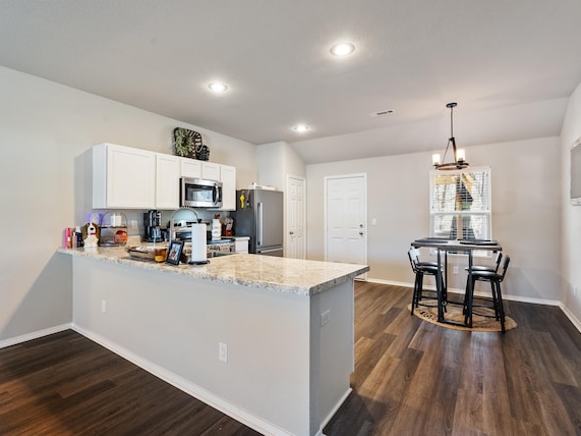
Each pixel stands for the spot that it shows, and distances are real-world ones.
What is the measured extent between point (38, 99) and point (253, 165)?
131 inches

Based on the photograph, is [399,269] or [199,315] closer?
[199,315]

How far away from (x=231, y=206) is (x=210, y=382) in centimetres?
313

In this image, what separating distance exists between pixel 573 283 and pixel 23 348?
6.02 meters

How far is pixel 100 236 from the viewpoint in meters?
3.43

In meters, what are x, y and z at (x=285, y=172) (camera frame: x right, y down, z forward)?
(-0.10, -0.86, 5.68)

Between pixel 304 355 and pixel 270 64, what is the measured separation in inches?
97.1

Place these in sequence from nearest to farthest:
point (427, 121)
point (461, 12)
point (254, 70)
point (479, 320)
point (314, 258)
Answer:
1. point (461, 12)
2. point (254, 70)
3. point (479, 320)
4. point (427, 121)
5. point (314, 258)

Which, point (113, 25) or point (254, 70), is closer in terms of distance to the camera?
point (113, 25)

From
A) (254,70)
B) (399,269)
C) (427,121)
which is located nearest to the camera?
(254,70)

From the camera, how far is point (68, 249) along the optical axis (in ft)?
10.4

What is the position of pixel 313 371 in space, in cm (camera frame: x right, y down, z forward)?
(13, 84, 164)

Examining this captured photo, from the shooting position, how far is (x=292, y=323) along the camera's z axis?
167 centimetres

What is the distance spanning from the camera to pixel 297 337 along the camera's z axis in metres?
1.65

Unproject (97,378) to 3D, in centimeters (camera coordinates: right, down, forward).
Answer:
(-151, 125, 234)

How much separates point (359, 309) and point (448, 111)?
9.52 feet

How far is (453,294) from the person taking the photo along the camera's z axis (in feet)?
16.0

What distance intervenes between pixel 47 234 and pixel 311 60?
3.20 meters

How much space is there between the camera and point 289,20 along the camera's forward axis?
2154 mm

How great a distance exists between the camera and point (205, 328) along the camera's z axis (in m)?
2.07

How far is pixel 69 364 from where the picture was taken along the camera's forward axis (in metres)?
2.56

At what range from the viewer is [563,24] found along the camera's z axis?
7.25ft
